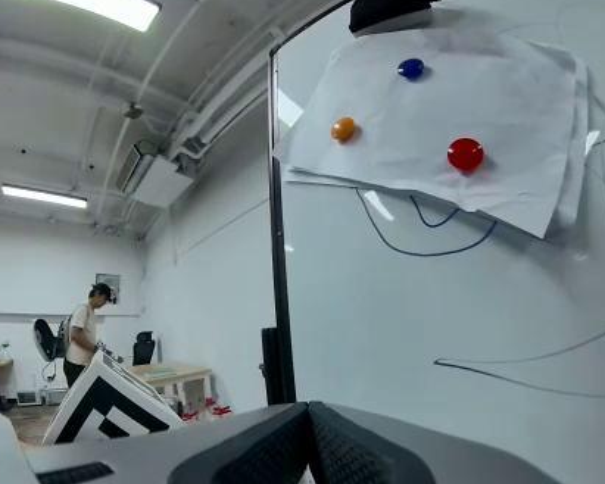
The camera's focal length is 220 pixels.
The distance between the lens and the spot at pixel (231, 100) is 1.71 meters.
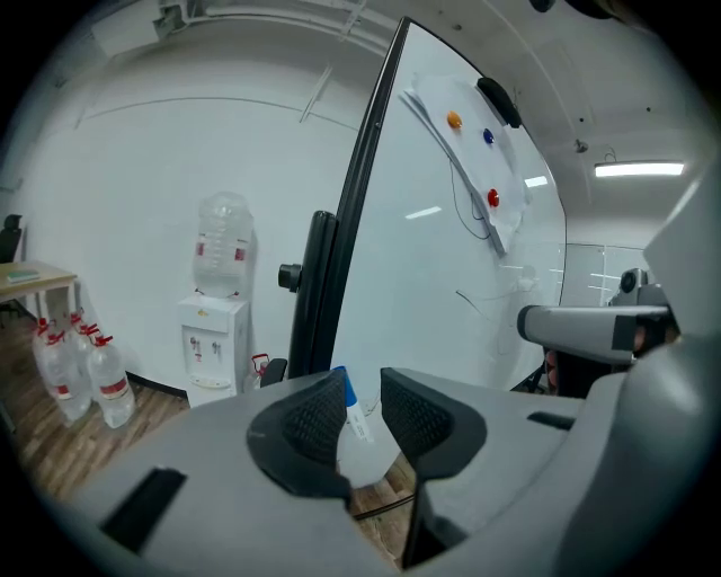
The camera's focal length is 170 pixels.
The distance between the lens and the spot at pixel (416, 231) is 0.17 meters.
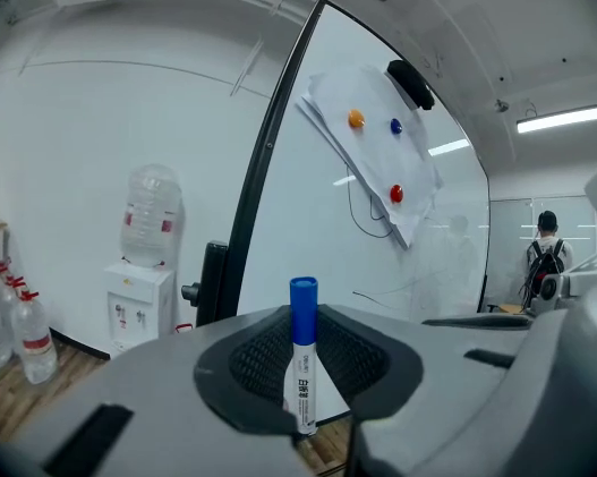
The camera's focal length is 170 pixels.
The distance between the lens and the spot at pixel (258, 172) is 0.17 meters.
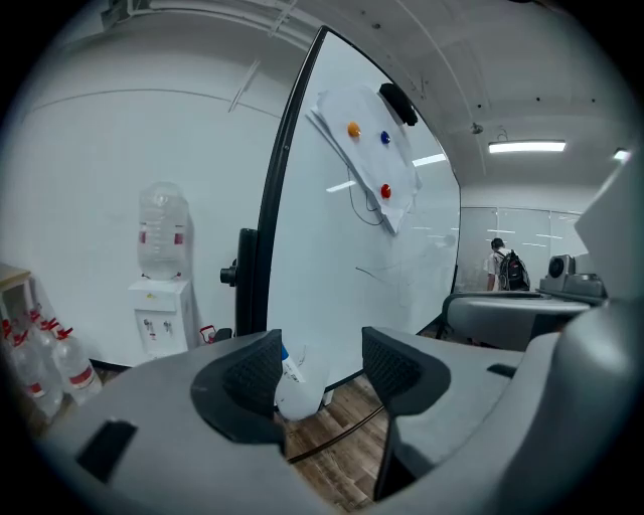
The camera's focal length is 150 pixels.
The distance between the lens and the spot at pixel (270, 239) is 0.18 meters.
